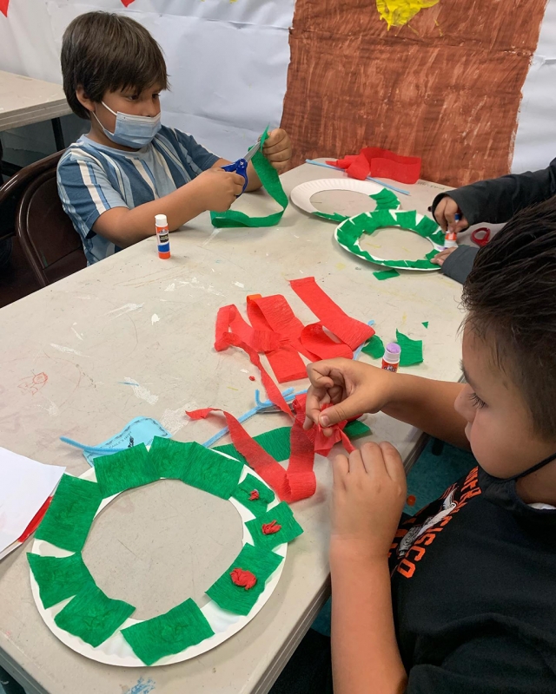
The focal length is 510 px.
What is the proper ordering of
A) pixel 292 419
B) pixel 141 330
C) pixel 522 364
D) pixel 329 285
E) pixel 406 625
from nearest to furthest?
pixel 522 364
pixel 406 625
pixel 292 419
pixel 141 330
pixel 329 285

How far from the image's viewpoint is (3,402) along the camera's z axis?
0.69 meters

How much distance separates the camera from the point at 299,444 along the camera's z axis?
2.20ft

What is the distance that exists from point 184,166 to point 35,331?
3.08 feet

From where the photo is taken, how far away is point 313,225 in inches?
48.0

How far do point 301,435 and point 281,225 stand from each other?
2.22ft

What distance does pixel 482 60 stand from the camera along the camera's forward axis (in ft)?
4.29

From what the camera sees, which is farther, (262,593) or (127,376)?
(127,376)

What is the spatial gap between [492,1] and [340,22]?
0.42 meters

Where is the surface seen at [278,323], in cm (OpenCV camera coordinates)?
(0, -4, 89)

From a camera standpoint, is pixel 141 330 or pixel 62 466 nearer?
pixel 62 466

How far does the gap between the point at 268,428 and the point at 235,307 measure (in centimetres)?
29

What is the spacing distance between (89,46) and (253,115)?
699 mm

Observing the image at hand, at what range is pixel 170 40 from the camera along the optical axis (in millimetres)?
1870

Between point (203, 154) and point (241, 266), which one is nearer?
point (241, 266)

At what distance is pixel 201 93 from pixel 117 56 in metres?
0.72

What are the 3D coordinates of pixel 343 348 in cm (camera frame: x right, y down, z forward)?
(11, 0, 84)

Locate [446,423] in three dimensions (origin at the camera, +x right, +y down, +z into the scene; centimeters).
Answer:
(24, 11, 72)

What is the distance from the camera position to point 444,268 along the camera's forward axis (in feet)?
3.48

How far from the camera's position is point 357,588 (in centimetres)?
52

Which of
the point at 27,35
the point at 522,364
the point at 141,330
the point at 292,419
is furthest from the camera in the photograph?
the point at 27,35

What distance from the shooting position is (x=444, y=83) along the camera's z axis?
4.54ft

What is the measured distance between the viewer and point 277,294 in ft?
3.15
